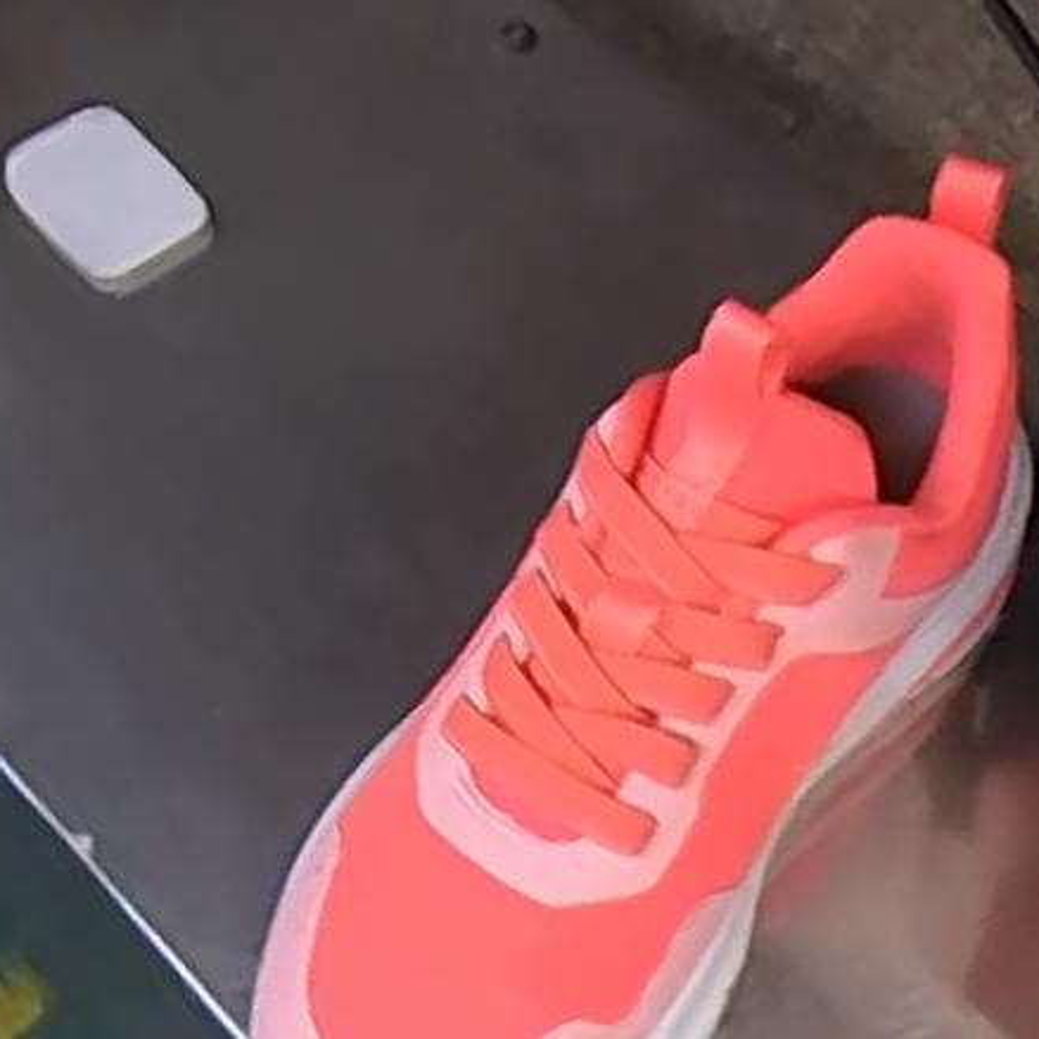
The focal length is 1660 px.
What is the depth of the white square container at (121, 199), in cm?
47.0
